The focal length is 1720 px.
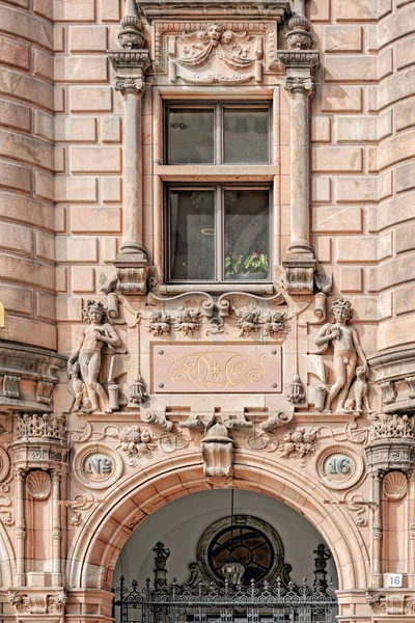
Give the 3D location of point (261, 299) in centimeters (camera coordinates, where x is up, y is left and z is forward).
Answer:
(16, -75, 2373)

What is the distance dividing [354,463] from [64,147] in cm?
599

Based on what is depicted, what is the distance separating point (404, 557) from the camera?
23125mm

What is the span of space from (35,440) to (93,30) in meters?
5.90

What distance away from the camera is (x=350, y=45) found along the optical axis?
24.2 metres

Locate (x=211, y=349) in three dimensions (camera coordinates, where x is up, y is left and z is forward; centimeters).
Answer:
(-52, -5, 2370)

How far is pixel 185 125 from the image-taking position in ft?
80.4

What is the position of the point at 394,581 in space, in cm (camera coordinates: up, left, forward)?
(-362, -251, 2297)

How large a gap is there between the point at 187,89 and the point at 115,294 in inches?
121

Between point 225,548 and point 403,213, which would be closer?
point 403,213

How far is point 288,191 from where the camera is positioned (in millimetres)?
24016

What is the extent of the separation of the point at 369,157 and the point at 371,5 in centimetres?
219

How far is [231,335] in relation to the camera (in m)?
23.7

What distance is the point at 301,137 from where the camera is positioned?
78.3 feet

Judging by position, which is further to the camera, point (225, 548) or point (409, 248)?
point (225, 548)

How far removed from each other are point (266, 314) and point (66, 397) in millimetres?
2976

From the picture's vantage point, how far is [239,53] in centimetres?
2422

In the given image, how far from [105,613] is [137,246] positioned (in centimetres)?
509

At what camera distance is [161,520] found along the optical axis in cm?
2773

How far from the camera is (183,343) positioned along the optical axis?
77.8 feet
